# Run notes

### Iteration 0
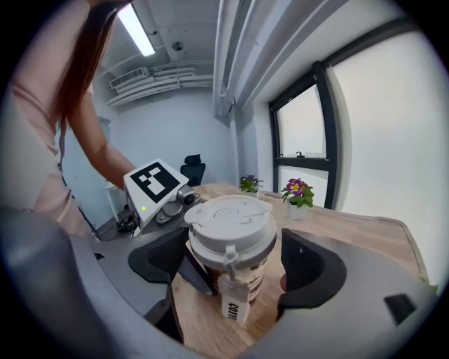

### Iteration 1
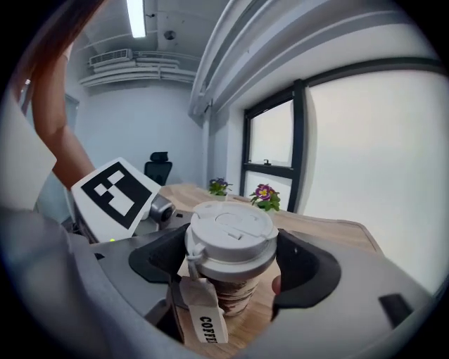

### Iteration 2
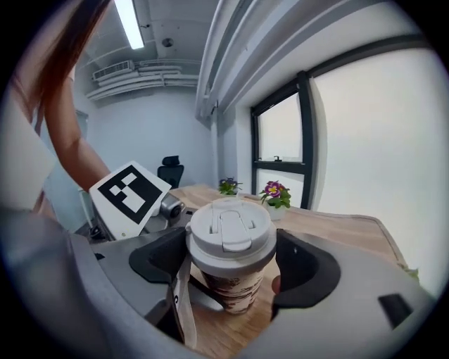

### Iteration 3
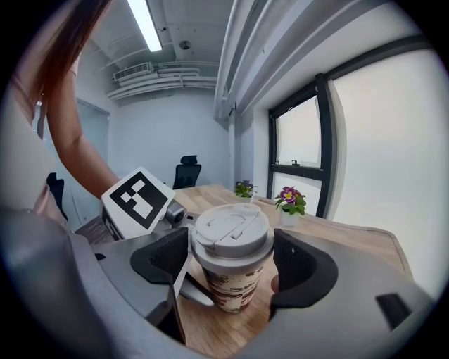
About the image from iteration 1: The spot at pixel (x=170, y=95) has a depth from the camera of 1.86 meters.
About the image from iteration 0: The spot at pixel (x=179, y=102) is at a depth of 2.10 meters.
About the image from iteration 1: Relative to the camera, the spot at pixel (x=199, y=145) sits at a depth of 2.35 meters.
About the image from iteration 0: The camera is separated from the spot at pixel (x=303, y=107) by 0.81 meters.
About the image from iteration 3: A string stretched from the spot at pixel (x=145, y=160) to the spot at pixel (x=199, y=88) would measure 2.16 meters.
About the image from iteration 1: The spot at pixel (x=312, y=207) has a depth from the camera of 0.75 meters.
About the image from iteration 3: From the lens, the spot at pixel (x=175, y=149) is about 2.28 meters away.
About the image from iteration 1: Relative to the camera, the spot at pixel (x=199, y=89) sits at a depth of 1.22 meters.
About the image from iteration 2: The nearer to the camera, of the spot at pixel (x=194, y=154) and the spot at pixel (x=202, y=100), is the spot at pixel (x=202, y=100).
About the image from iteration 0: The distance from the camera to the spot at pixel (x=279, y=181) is 1.51 meters.
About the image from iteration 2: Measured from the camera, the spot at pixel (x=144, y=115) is 1.85 meters away.
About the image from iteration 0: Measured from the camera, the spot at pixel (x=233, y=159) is 2.21 meters away.
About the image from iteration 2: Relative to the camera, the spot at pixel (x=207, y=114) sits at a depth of 1.99 meters.
